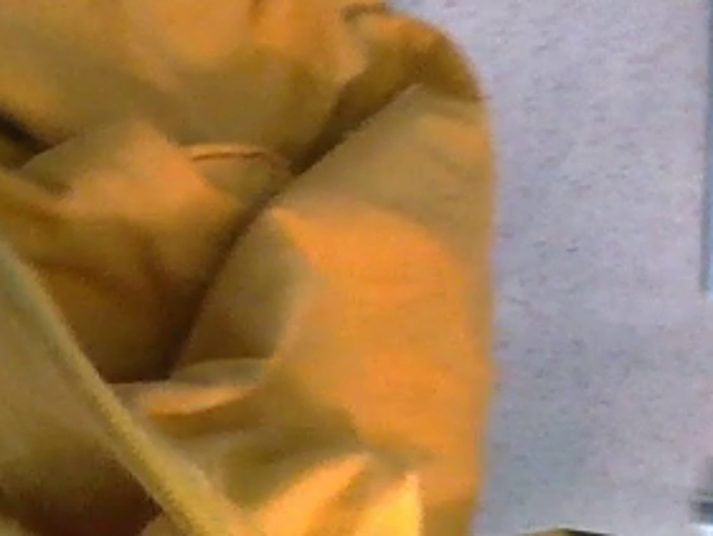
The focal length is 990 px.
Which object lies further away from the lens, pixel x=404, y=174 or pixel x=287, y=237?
pixel x=404, y=174

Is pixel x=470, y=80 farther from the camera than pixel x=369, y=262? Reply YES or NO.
YES

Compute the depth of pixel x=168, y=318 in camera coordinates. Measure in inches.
10.2

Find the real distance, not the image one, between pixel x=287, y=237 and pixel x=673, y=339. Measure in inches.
14.1

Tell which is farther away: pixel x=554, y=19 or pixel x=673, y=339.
pixel x=673, y=339

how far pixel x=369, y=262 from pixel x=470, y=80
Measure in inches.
4.3

